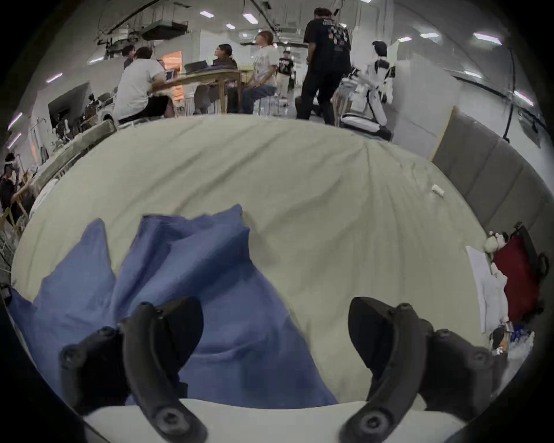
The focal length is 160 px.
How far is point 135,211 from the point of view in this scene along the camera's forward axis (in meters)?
0.21

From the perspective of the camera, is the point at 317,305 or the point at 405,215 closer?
the point at 317,305

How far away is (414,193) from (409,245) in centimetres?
21.0

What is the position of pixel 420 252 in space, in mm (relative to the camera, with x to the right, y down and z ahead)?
(237, 51, 200)

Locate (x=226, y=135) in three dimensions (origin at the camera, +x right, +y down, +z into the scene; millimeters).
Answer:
(-153, -260, 434)

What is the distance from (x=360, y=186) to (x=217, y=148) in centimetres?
34.3

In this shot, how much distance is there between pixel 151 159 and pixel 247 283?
16.31 inches

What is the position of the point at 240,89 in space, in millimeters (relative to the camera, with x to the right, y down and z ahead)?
(-411, -1500, 1435)

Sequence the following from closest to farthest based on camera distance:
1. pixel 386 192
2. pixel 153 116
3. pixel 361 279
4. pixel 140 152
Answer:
pixel 361 279 → pixel 386 192 → pixel 140 152 → pixel 153 116

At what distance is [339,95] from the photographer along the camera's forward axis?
283.3 centimetres

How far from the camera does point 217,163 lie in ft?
1.03

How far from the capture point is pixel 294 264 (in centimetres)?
17.8

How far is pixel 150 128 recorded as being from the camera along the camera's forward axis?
56.4cm

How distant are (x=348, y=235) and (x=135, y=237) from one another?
0.945 ft

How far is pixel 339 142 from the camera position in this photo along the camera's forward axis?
0.47 meters

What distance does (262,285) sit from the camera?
0.15m

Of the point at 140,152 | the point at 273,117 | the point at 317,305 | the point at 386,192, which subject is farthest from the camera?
the point at 273,117

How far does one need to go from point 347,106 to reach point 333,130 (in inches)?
127.52

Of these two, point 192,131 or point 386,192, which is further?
point 192,131

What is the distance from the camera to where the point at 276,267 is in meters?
0.17

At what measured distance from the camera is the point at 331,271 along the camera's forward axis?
174 mm

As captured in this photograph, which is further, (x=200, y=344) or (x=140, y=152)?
(x=140, y=152)

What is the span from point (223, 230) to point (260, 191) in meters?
0.11
